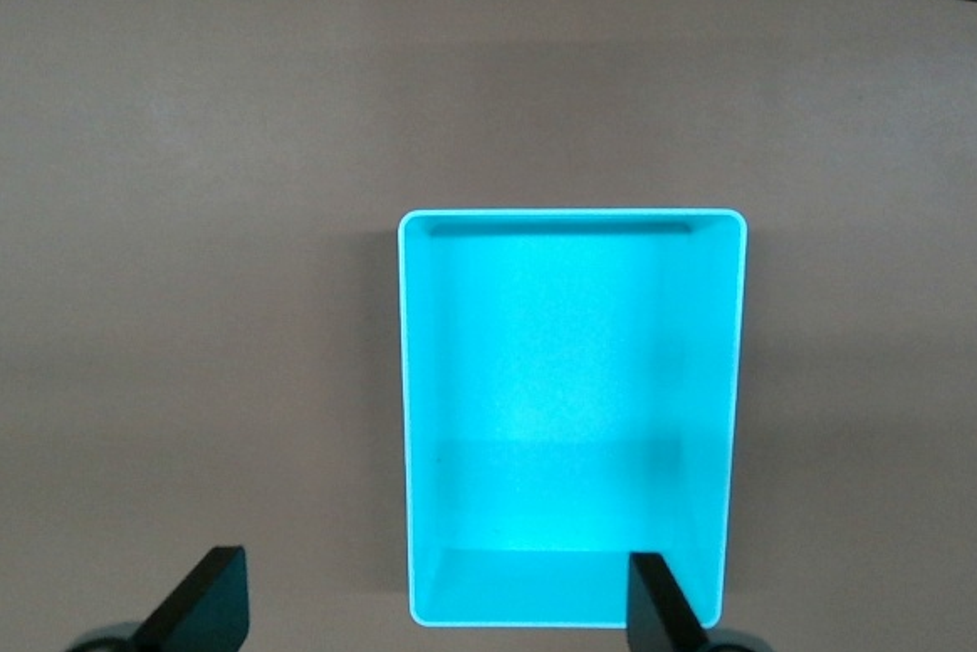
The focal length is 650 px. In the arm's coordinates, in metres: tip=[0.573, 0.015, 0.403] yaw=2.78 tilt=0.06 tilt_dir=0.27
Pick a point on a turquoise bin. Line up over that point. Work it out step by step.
Turquoise bin: at (569, 414)
Spot straight below the gripper: (489, 328)
Gap right in the picture ≈ 0.069 m
Gap up in the picture ≈ -0.077 m
Picture right, in the arm's axes = (cos(yaw), sin(yaw)) = (cos(2.78), sin(2.78)) = (-0.935, 0.354)
Picture up, in the arm's axes = (-sin(yaw), cos(yaw)) = (-0.354, -0.935)
Move = gap right × picture right + gap up × picture up = 0.069 × (-0.935, 0.354) + (-0.077) × (-0.354, -0.935) = (-0.037, 0.096) m
Target = tip + move = (0.573, 0.015) + (-0.037, 0.096) = (0.536, 0.111) m
Length of the move = √((-0.037)² + 0.096²) = 0.103 m
Lined up to begin with (within 0.02 m)? 0.103 ≥ 0.02, so no
